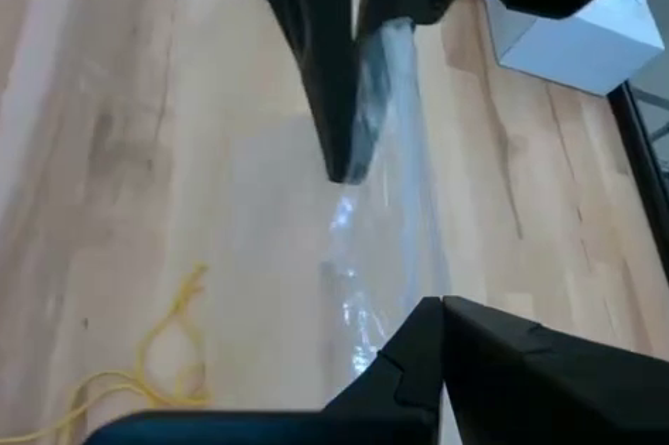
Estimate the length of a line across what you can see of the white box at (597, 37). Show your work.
True span ~ 17.3 cm
Endpoints: (494, 42), (660, 35)
Span in the image = sqrt((660 - 494)**2 + (42 - 35)**2) = 166 px
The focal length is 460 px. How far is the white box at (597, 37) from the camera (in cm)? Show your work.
Distance = focal length * true span / span in the image = 460 * 17.3 / 166 = 47.9 cm
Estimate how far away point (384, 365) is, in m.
0.07
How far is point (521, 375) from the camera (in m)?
0.06
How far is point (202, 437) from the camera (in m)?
0.03
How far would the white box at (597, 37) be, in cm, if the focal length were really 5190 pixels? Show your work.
Distance = focal length * true span / span in the image = 5190 * 17.3 / 166 = 540.9 cm
